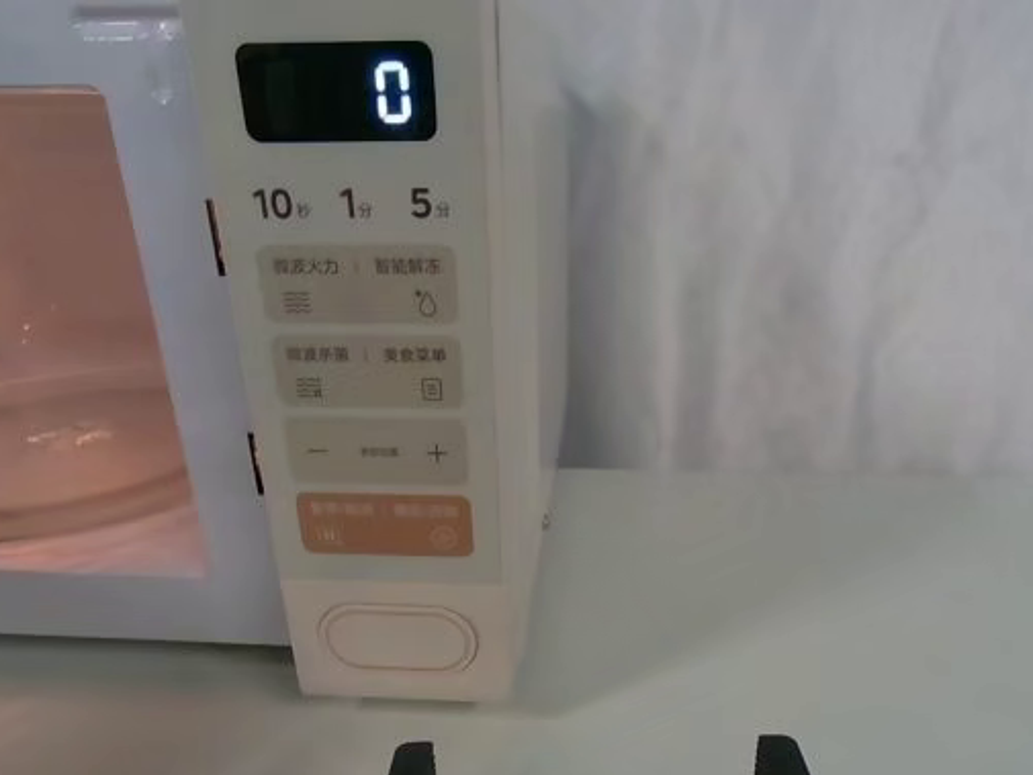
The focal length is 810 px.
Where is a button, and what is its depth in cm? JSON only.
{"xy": [399, 636], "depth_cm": 29.1}
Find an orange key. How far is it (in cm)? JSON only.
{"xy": [371, 528], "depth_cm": 27.1}
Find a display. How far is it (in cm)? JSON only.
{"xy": [336, 93], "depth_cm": 21.3}
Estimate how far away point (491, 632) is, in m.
0.288
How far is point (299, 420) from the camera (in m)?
0.255
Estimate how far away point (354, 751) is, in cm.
29.7
